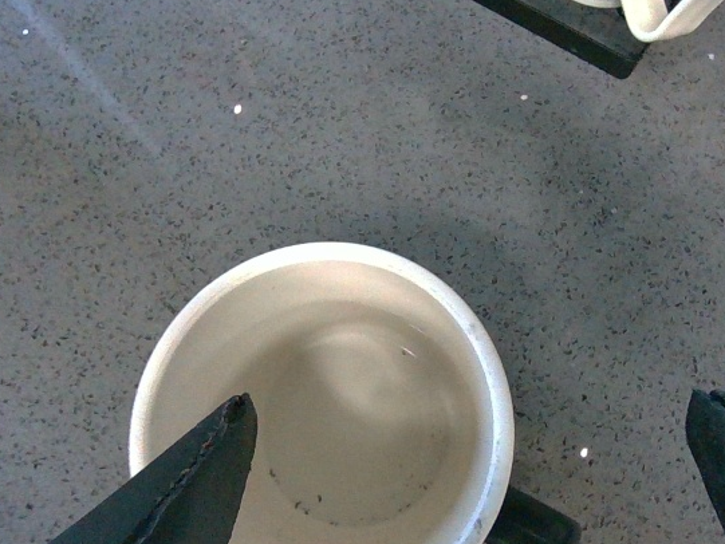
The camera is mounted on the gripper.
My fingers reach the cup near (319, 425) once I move 4.5 cm to the left, 8.5 cm down and 8.1 cm forward.
